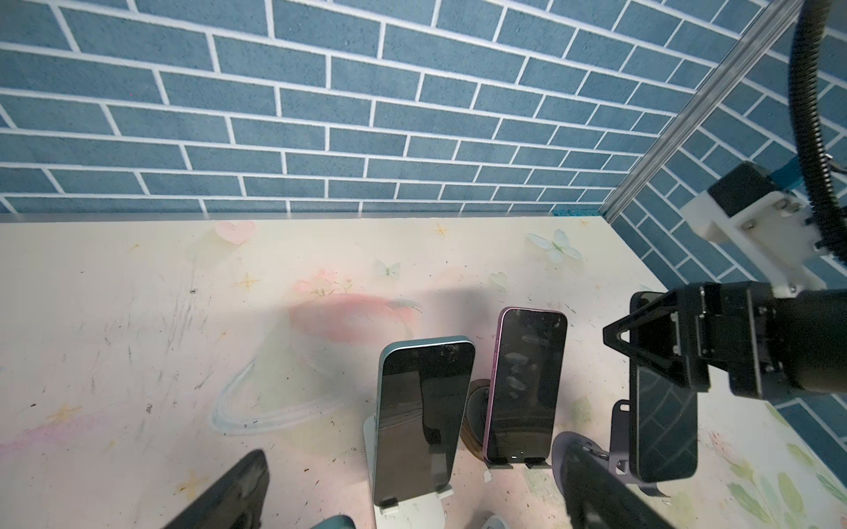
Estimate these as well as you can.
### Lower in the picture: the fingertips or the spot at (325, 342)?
the fingertips

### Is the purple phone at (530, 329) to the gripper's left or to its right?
right

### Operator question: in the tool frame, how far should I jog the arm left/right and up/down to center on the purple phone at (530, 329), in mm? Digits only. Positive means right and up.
[112, -77]

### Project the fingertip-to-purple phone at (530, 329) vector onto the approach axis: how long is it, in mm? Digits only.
172

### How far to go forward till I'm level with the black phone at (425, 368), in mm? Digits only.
95

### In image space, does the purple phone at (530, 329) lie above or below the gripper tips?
above

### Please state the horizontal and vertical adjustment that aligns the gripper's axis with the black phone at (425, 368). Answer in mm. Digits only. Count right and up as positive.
[8, -53]

